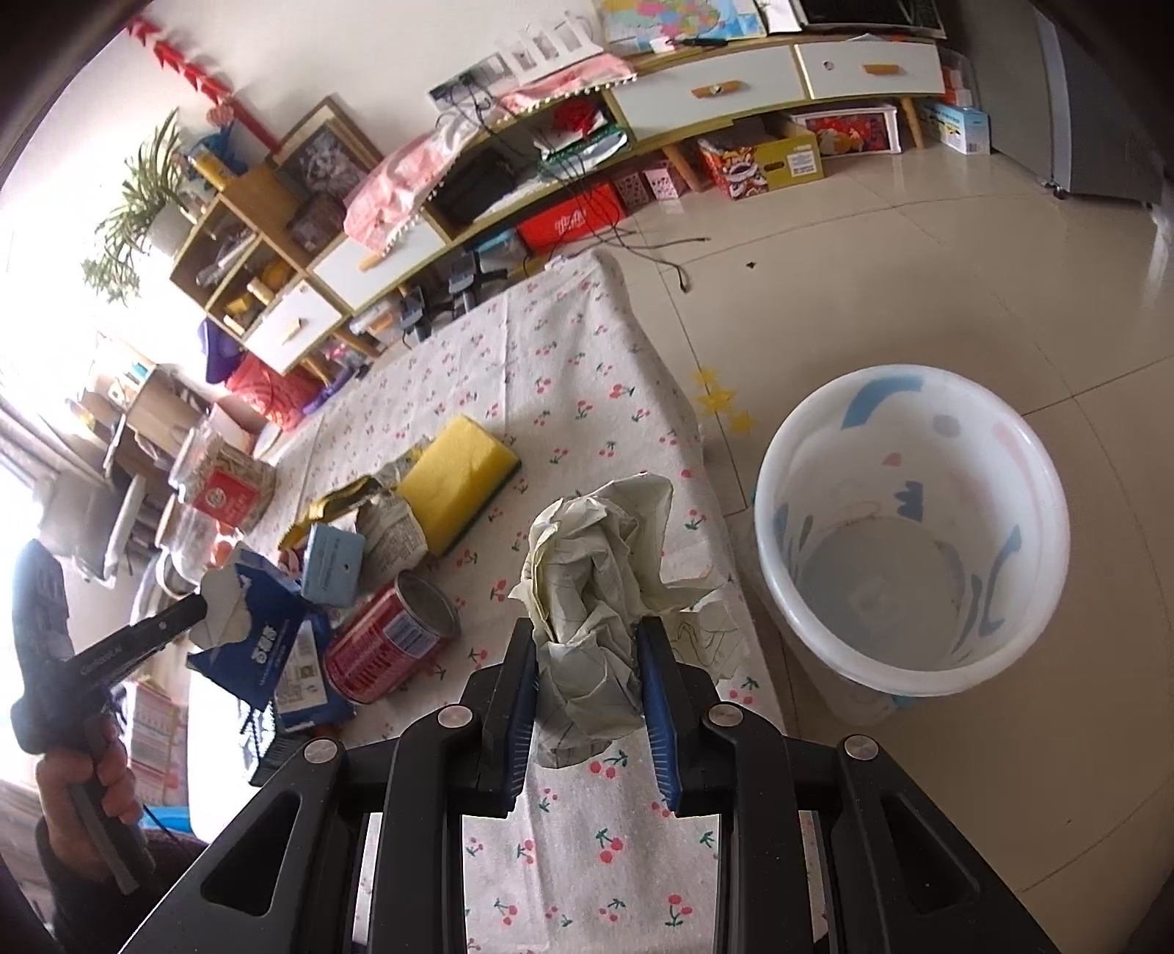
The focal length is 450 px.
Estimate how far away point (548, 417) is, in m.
0.315
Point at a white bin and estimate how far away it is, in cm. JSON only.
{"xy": [910, 511], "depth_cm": 32.5}
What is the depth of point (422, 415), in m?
0.397
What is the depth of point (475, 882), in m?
0.186
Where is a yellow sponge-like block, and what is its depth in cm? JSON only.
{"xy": [467, 465], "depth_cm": 28.5}
